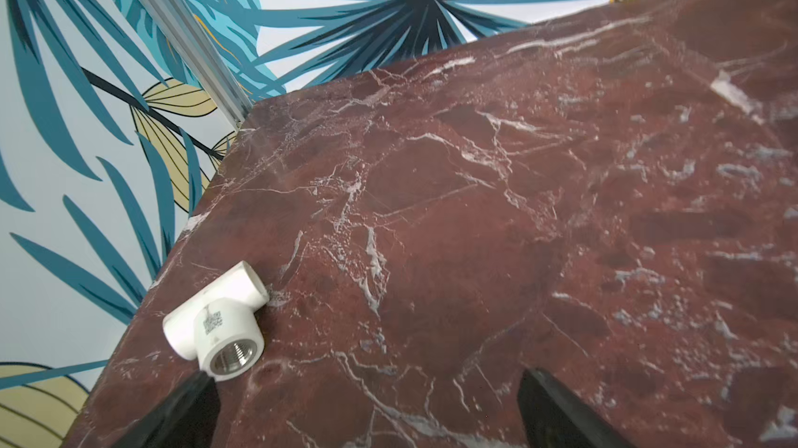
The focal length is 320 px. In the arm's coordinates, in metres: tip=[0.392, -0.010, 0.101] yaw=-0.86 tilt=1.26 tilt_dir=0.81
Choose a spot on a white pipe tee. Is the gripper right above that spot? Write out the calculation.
White pipe tee: pixel (221, 319)
Where the gripper would land: (420, 441)
Offset right in the image ≈ -0.112 m
Offset up in the image ≈ 0.058 m
Image right, in the arm's axes = (cos(yaw), sin(yaw)) = (cos(-0.86), sin(-0.86)) = (0.652, -0.758)
Image up, in the arm's axes = (-sin(yaw), cos(yaw)) = (0.758, 0.652)
Move = offset right × image right + offset up × image up = -0.112 × (0.652, -0.758) + 0.058 × (0.758, 0.652) = (-0.029, 0.123) m
Goal = tip + move = (0.392, -0.010) + (-0.029, 0.123) = (0.363, 0.113) m
Distance to move = √((-0.029)² + 0.123²) = 0.126 m
Lined up (within 0.02 m)? 0.126 ≥ 0.02, so no
